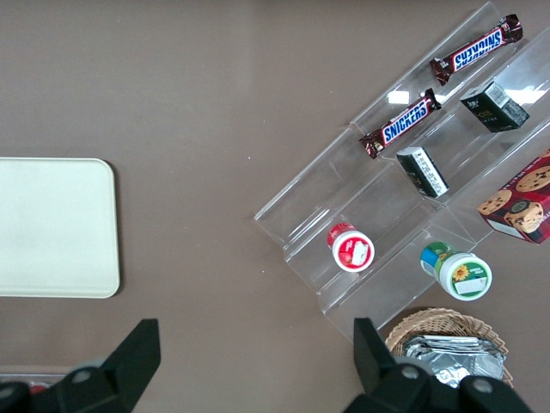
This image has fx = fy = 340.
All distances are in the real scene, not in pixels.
Measured point to point, point [218, 52] and point [344, 106] are 22.9 centimetres apart.
As far as I can tell, point [465, 105] is 50.2 centimetres from the camera.
Point [317, 274] is at a depth of 60.7 centimetres.
The estimated depth of point [246, 337] from the camera is 64.7 centimetres.
The segment joining point [246, 337] and point [180, 337] has a length of 12.4 centimetres.
